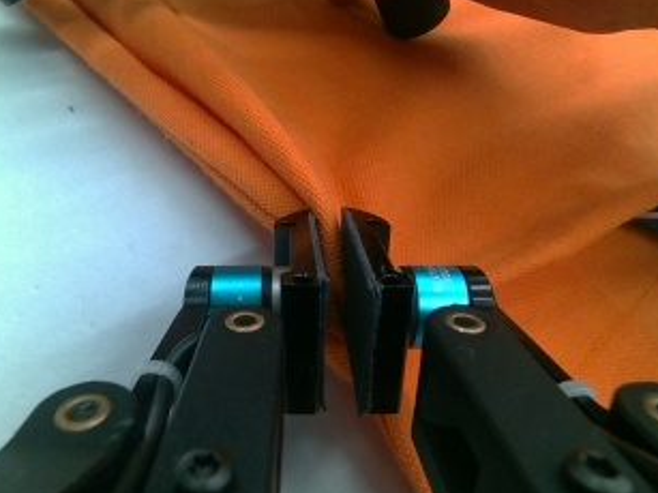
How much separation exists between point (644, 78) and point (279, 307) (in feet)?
0.68

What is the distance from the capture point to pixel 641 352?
12.6cm

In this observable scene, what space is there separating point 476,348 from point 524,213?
0.275 ft

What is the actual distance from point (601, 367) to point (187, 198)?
11.2 cm

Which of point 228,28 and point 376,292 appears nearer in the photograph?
point 376,292

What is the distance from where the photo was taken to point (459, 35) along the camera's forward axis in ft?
0.63

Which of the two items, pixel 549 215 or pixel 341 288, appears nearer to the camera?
pixel 341 288

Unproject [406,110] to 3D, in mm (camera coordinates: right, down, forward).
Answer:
(26, -46, 160)

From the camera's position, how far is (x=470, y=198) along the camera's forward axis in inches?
5.48

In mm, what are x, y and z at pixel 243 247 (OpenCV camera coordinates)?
(-21, 0, 112)

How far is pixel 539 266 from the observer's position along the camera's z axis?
0.428 feet

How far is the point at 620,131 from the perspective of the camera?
7.20 inches

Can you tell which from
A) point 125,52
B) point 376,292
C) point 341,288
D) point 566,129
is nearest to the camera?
point 376,292

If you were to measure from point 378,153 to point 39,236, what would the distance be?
9.4 centimetres

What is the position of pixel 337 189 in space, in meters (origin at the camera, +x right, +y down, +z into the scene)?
(0.002, -0.015, 0.121)

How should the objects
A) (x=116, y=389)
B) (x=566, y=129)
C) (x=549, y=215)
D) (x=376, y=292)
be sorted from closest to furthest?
1. (x=116, y=389)
2. (x=376, y=292)
3. (x=549, y=215)
4. (x=566, y=129)

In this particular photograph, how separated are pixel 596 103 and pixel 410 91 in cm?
7.9

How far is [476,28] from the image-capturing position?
197mm

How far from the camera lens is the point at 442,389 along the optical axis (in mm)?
69

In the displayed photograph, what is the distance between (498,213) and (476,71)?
7.3 cm

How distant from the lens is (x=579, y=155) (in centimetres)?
17.0

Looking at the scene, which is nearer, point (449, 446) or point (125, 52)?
point (449, 446)

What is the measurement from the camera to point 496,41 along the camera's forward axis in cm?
19.6
